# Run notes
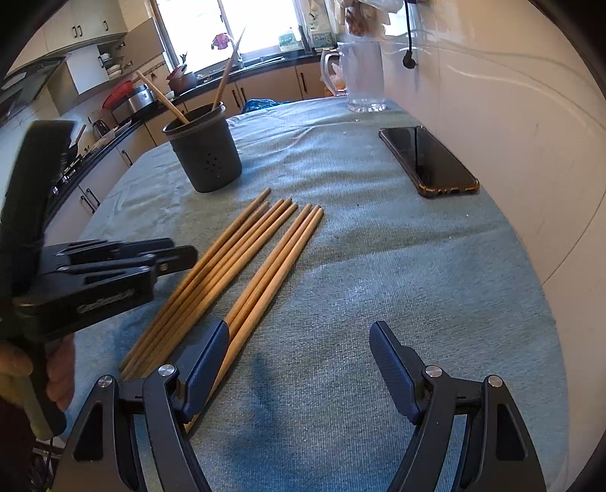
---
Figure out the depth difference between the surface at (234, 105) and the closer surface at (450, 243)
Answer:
about 100.5 centimetres
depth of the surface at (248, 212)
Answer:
about 22.8 centimetres
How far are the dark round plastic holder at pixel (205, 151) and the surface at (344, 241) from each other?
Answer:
about 18.9 centimetres
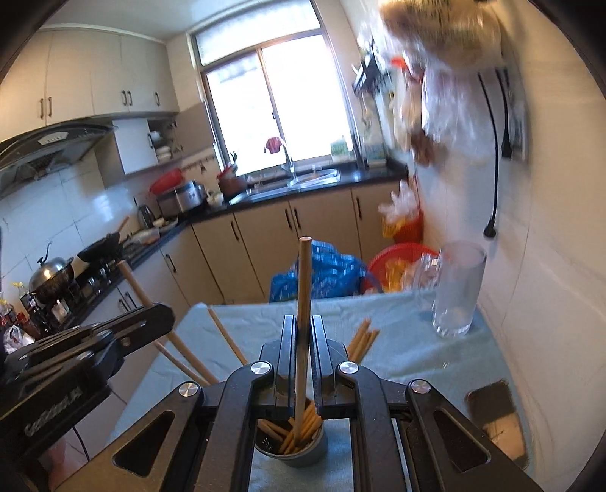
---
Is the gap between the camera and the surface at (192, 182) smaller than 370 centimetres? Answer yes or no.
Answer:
yes
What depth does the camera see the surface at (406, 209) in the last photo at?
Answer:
about 98.1 centimetres
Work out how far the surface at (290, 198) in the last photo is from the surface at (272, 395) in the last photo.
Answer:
about 130.6 centimetres
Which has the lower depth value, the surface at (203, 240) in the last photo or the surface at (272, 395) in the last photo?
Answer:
the surface at (272, 395) in the last photo
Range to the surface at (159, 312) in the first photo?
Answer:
about 17.1 centimetres
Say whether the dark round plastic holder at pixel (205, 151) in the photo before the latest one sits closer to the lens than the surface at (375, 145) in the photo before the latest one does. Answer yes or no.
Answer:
yes
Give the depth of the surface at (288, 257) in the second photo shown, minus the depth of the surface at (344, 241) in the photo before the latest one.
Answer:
131.4 centimetres
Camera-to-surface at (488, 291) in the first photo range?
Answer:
about 13.0 centimetres
